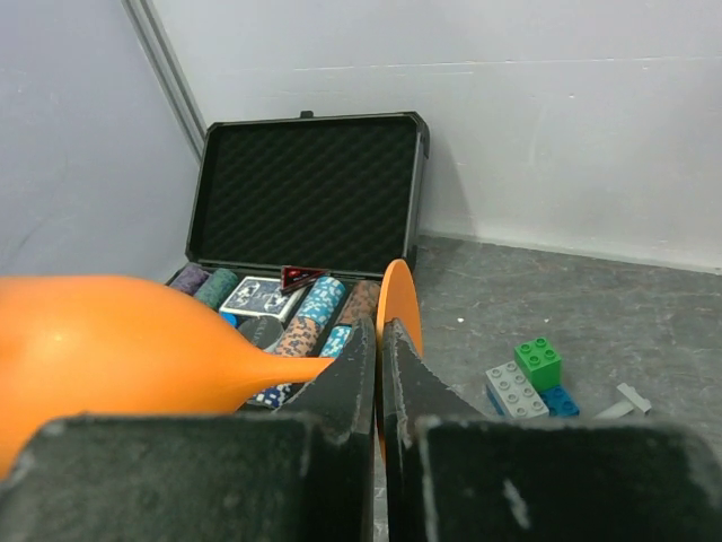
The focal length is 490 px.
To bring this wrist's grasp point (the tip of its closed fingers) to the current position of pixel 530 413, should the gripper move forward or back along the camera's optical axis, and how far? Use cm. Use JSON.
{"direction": "forward", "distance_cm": 27.4}

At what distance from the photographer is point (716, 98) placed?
0.46 m

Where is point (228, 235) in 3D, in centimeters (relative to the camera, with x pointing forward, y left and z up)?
(69.7, 18.5, 5.0)

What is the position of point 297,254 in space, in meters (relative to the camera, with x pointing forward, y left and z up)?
(0.648, 0.082, 0.021)

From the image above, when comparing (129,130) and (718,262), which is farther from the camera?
(129,130)

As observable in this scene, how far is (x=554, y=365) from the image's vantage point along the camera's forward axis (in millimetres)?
438

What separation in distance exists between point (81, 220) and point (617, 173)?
729 millimetres

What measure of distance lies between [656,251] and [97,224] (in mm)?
780

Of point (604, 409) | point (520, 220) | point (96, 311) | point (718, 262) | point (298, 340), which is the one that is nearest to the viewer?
point (96, 311)

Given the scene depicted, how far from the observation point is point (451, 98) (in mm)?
603

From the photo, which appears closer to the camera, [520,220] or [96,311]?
[96,311]

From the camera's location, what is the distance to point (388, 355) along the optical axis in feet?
0.37

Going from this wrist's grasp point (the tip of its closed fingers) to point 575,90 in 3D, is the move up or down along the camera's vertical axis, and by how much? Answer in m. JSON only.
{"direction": "up", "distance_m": 0.217}

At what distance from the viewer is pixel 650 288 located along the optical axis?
548mm

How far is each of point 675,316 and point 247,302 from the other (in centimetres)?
48.7

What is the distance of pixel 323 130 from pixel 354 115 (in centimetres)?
5.2

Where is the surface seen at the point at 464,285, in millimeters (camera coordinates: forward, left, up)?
(622, -134, -18)

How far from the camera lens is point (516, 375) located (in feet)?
1.49

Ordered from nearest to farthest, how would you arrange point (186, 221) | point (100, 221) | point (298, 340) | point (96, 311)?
point (96, 311) < point (298, 340) < point (100, 221) < point (186, 221)

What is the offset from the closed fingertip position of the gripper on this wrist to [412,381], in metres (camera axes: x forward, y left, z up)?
(-0.055, -0.004, -0.004)

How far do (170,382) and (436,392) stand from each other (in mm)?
108

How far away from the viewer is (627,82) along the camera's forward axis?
0.49 meters

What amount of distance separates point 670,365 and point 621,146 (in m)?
0.25

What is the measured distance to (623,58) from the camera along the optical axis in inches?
19.04

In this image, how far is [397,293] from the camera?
0.15 metres

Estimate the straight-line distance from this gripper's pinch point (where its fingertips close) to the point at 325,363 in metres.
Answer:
0.03

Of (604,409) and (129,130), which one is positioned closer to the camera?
(604,409)
